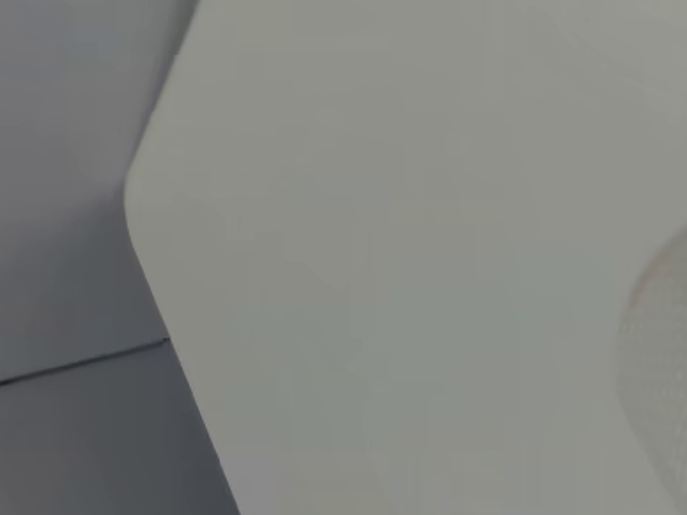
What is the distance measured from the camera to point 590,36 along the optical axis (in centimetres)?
27.9

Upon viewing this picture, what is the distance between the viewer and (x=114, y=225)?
616 mm

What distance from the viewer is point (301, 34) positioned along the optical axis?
1.303 feet

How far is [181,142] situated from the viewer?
1.653 ft

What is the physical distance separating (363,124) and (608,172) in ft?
0.373

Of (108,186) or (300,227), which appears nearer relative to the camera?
(300,227)

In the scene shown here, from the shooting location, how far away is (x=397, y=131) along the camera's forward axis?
1.182 ft

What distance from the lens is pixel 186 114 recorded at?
1.615 ft

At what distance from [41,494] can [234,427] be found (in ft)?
0.635

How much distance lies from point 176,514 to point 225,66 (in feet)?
1.057

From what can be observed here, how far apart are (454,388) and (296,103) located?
12.5cm

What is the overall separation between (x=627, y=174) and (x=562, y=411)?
0.078m

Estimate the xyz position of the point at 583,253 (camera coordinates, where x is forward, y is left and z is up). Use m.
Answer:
(0.297, -0.066, 0.001)

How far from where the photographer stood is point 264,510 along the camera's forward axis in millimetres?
509

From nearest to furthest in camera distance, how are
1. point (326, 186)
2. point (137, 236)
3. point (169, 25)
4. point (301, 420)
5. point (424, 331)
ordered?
point (424, 331) < point (326, 186) < point (301, 420) < point (169, 25) < point (137, 236)

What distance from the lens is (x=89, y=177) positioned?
0.571 m

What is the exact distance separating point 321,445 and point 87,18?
0.683 feet

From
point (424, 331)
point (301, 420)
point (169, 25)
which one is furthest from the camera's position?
point (169, 25)

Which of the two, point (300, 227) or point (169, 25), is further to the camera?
point (169, 25)

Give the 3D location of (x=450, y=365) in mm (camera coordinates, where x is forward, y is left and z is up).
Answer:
(360, -36, -36)

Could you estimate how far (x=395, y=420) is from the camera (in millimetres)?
396

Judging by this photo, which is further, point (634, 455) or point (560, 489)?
point (560, 489)

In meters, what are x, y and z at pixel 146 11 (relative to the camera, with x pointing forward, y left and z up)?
(0.491, 0.086, 0.108)
